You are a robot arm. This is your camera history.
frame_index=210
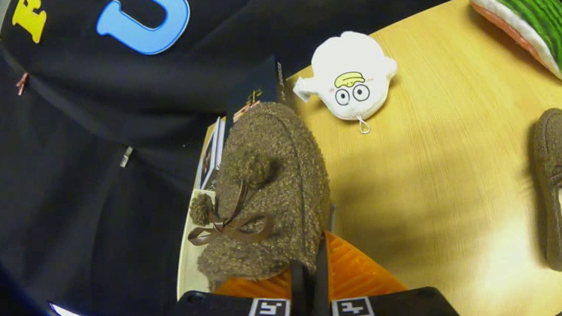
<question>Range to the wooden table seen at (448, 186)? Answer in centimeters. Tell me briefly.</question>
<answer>That's 29.3 centimeters.</answer>
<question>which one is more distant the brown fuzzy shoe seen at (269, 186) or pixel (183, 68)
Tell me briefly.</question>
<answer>Pixel (183, 68) is farther.</answer>
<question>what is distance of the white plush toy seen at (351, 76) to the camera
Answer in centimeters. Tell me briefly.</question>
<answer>Maybe 38.0 centimeters.</answer>
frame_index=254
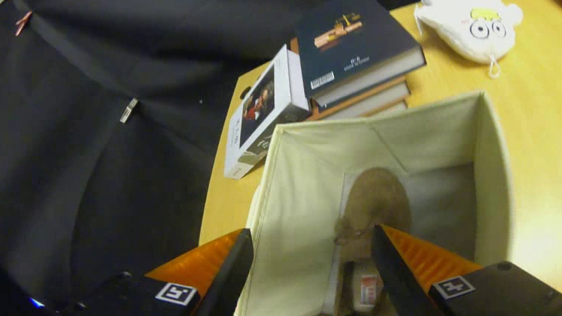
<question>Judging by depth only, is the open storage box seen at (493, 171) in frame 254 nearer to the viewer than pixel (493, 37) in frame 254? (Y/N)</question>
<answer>Y.</answer>
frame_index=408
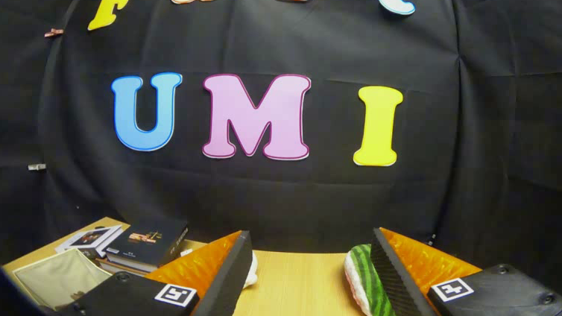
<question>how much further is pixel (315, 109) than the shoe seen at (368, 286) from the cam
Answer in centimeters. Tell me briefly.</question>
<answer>My estimate is 42.9 centimeters.</answer>
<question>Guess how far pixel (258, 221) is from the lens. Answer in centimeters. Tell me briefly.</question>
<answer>It's 86.4 centimeters away.</answer>
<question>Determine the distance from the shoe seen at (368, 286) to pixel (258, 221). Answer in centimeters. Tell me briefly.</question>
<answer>Around 53.5 centimeters, point to point.</answer>
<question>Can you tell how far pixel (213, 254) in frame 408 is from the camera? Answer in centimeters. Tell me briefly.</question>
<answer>It's roughly 12.2 centimeters from the lens.</answer>
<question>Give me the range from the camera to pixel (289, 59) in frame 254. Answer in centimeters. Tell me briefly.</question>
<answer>Depth: 39.5 centimeters.</answer>
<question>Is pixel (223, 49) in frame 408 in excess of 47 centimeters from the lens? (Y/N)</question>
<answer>Y.</answer>
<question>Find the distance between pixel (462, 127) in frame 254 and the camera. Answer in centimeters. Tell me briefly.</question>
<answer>I'd estimate 17.5 centimeters.</answer>
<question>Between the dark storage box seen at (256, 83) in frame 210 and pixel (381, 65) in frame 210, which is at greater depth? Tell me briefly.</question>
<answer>The dark storage box seen at (256, 83) in frame 210 is further.</answer>
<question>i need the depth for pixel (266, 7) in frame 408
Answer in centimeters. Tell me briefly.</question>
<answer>It's roughly 75.7 centimeters from the lens.</answer>
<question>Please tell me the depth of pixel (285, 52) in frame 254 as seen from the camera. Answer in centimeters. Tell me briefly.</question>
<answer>Roughly 40.5 centimeters from the viewpoint.</answer>
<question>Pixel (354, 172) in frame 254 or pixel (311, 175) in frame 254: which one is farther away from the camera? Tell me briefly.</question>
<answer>My answer is pixel (354, 172) in frame 254.</answer>
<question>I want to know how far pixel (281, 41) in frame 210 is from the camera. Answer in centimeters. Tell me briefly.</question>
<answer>About 66.3 centimeters.</answer>
